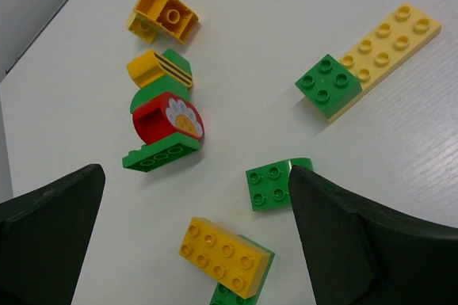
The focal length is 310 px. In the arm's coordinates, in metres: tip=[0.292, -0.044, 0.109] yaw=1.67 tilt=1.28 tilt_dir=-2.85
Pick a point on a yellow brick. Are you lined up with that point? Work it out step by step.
Yellow brick: at (234, 261)
Going straight down, the gripper lands at: (268, 195)
Gap right in the picture ≈ -0.025 m
Gap up in the picture ≈ -0.046 m
Picture right, in the arm's axes = (cos(yaw), sin(yaw)) = (cos(1.67), sin(1.67)) = (-0.099, 0.995)
Picture up, in the arm's axes = (-sin(yaw), cos(yaw)) = (-0.995, -0.099)
Move = gap right · picture right + gap up · picture up = -0.025 · (-0.099, 0.995) + (-0.046) · (-0.995, -0.099) = (0.048, -0.020) m
Target = tip + move = (0.292, -0.044) + (0.048, -0.020) = (0.340, -0.064) m
Length of the move = √(0.048² + (-0.020)²) = 0.052 m
Lined up (within 0.02 m)? 0.052 ≥ 0.02, so no
